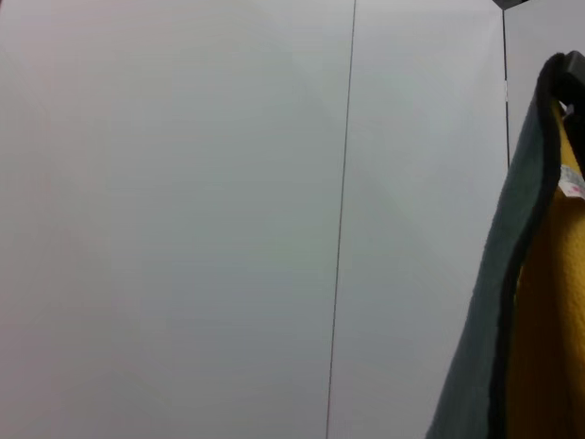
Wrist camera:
<question>What's the camera's distance to point (376, 278)?
a: 1146 mm
b: 661 mm</question>
<answer>b</answer>
<question>Camera-to-point (359, 188) range?
a: 397 mm
b: 673 mm</question>
<answer>b</answer>
<question>Tell me how far into the scene point (348, 167) sits, measured from the camera.
a: 253 mm
b: 669 mm
c: 411 mm</question>
<answer>b</answer>
